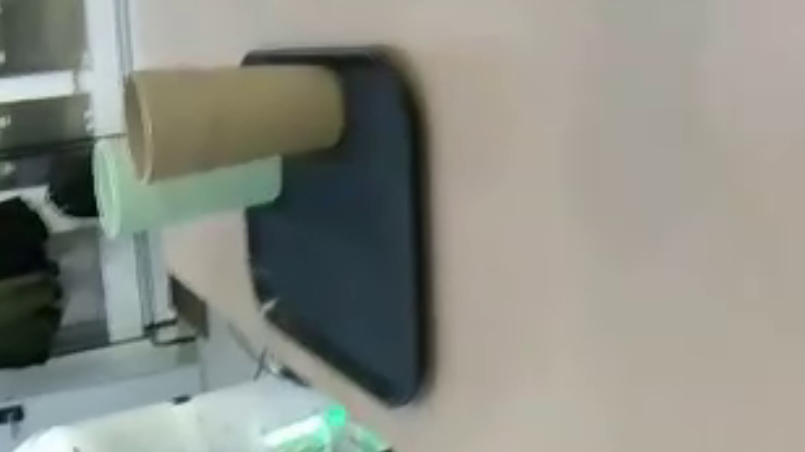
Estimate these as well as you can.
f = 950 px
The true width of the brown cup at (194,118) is 0.071 m.
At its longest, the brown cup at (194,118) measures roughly 0.167 m.
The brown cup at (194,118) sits 0.659 m from the camera.
